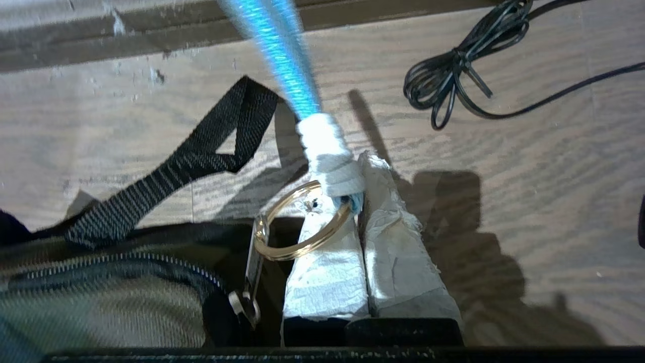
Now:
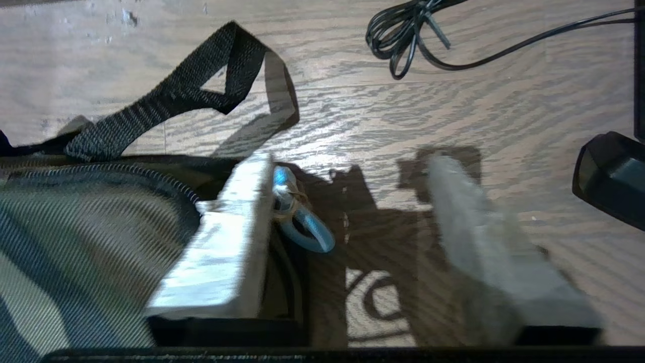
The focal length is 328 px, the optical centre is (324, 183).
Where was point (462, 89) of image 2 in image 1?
[507, 138]
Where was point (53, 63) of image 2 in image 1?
[77, 122]
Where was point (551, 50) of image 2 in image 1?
[598, 96]
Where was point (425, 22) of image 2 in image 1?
[463, 72]
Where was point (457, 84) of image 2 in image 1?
[502, 133]
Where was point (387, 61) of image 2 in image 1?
[426, 112]
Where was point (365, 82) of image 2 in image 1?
[403, 134]
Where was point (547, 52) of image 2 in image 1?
[595, 98]
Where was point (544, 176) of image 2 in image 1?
[605, 227]
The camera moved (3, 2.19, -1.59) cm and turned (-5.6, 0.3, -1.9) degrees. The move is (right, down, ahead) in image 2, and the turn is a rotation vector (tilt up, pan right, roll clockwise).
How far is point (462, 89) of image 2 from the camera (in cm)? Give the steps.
Match in image 1: (507, 138)
Lens distortion: small
Corrected for the turn = (507, 138) rotated by (5.6, -0.3, 1.9) degrees = (510, 111)
Shift in x = 510 - 462 = 48 px
Pixels from centre = 510 - 324 = 186 px
Depth = (focal length * move right - pixels from centre * move ahead) / shift = (328 * 3 - 186 * (-1.59)) / 48 = (984 - (-295.74)) / 48 = 1279.74 / 48 = 26.7 cm
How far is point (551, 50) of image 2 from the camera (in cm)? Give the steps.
Match in image 1: (598, 96)
Lens distortion: small
Corrected for the turn = (598, 96) rotated by (5.6, -0.3, 1.9) degrees = (607, 71)
Shift in x = 607 - 551 = 56 px
Pixels from centre = 607 - 324 = 283 px
Depth = (focal length * move right - pixels from centre * move ahead) / shift = (328 * 3 - 283 * (-1.59)) / 56 = (984 - (-449.97)) / 56 = 1433.97 / 56 = 25.6 cm
